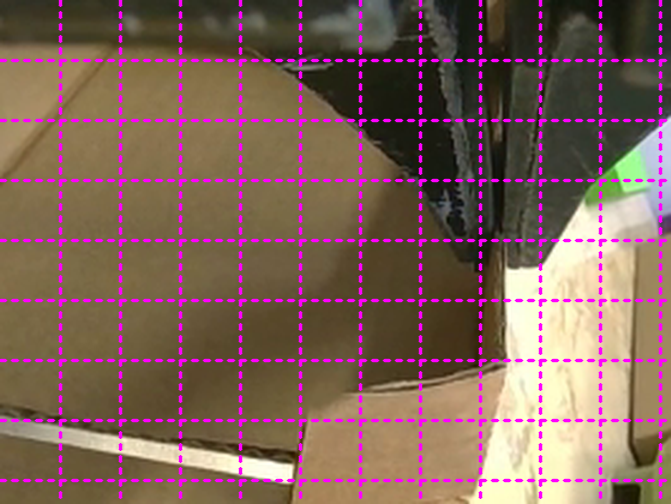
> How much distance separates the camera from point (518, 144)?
0.098 meters
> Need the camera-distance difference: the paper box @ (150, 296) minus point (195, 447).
0.024 meters
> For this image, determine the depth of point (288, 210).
0.153 meters
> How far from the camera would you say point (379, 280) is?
0.138 meters
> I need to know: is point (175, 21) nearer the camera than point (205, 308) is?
Yes
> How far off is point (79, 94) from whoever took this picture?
0.184 meters
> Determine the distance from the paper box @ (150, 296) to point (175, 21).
0.106 meters
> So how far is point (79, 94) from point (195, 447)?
0.090 meters
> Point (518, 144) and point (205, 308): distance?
0.054 meters
